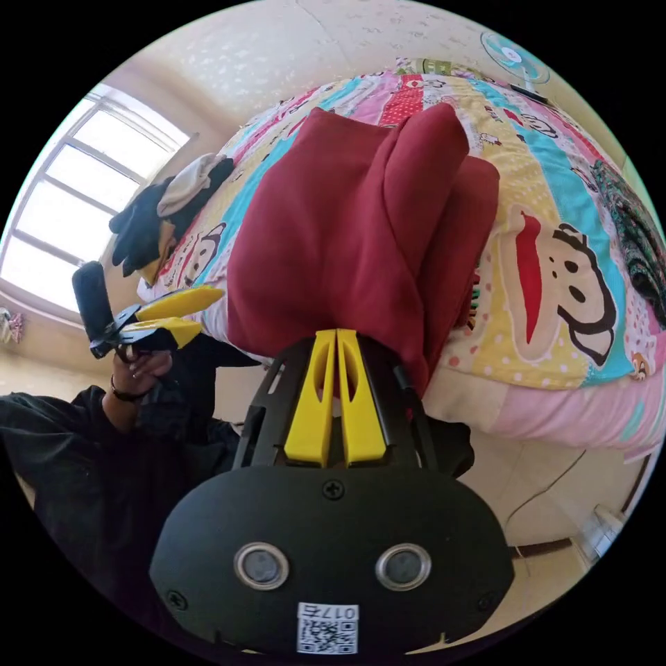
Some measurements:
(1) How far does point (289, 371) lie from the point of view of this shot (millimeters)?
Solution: about 88 mm
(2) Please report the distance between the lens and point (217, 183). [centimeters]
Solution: about 57.2 cm
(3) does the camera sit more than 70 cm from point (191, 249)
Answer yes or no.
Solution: no
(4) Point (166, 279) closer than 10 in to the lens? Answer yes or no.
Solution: no
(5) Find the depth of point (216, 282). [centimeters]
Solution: about 32.0 cm
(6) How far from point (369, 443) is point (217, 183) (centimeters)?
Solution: about 99.2 cm
